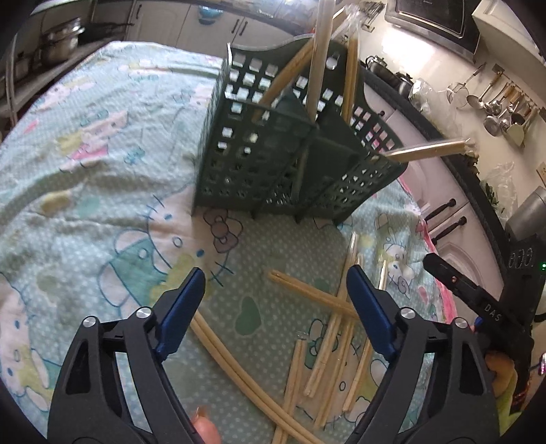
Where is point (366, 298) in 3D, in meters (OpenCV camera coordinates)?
(0.043, 0.037, 0.085)

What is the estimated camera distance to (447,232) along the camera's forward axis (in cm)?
39.5

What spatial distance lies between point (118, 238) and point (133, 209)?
28 millimetres

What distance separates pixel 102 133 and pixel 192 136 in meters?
0.109

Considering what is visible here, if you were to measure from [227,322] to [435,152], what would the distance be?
0.725 feet

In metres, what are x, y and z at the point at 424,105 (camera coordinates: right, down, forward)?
(0.468, -0.348, 0.453)

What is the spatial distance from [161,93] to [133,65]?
151 mm

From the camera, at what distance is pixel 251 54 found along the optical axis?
128 millimetres

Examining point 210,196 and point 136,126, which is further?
point 136,126

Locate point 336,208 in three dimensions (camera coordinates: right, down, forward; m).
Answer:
(0.071, -0.011, 0.226)

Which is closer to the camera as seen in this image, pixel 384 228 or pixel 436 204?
pixel 384 228

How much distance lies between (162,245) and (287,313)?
0.110 meters

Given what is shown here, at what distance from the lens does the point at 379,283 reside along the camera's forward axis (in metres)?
0.221

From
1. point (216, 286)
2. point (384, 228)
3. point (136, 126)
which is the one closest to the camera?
point (216, 286)

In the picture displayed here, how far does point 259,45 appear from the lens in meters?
1.199

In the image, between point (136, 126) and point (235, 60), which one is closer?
point (235, 60)

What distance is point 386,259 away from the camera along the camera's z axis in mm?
252

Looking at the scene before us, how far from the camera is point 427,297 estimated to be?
250mm

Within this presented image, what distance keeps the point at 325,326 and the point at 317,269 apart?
0.055 metres

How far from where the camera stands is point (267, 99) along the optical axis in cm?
15.1

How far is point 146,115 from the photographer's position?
0.202 m

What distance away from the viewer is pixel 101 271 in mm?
107

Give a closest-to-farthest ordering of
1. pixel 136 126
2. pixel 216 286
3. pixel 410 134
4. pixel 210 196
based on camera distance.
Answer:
pixel 216 286
pixel 210 196
pixel 136 126
pixel 410 134
